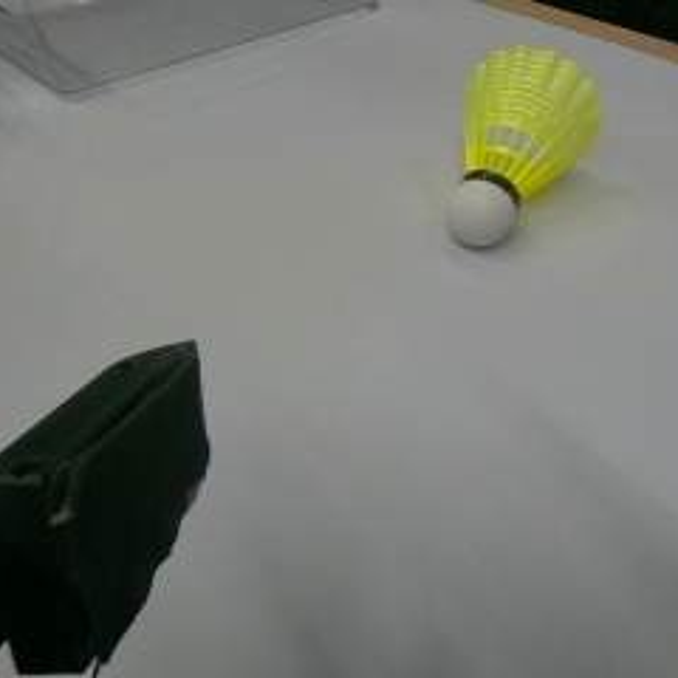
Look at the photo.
> Is the small rounded white cap at column 484, row 207 thinner than 0.05 m across?
A: Yes B: No
A
> Should the small rounded white cap at column 484, row 207 be moved right or left so that it lands in the horizontal middle of the photo?
A: left B: right
A
> Which 3D move takes the yellow shuttlecock at column 532, row 108 to the small rounded white cap at column 484, row 207, stated as camera left/right, up/down and forward/back distances?
A: 0.022 m left / 0.044 m up / 0.013 m back B: 0.022 m right / 0.044 m down / 0.013 m back C: 0.022 m left / 0.044 m down / 0.013 m back D: 0.022 m right / 0.044 m up / 0.013 m back
C
